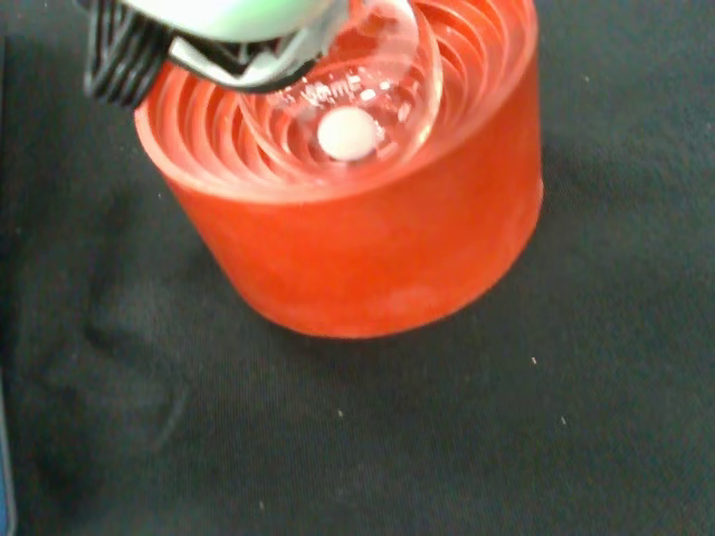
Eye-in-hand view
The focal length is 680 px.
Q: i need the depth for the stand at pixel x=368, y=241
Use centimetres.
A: About 14.1 cm
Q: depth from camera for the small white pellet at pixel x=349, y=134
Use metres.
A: About 0.150 m
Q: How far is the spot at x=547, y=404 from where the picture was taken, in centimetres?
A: About 14.8 cm
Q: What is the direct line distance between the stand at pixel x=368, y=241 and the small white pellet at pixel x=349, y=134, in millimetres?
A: About 26 mm
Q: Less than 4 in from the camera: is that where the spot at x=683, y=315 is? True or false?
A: False
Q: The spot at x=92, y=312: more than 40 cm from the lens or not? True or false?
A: False
